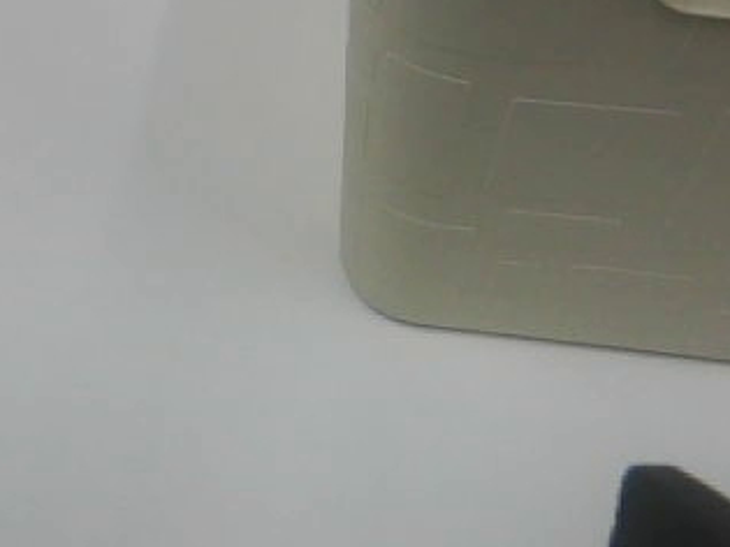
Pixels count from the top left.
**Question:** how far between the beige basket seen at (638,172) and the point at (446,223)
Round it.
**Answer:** The distance is about 6 cm.

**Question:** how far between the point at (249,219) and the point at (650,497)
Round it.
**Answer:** The distance is about 36 cm.

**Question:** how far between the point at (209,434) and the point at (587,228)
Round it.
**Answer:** The distance is about 14 cm.

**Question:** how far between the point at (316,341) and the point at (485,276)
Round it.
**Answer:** The distance is about 7 cm.

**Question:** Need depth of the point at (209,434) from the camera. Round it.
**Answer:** I'd say 40 cm.

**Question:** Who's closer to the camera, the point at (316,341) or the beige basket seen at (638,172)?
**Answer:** The beige basket seen at (638,172) is closer to the camera.

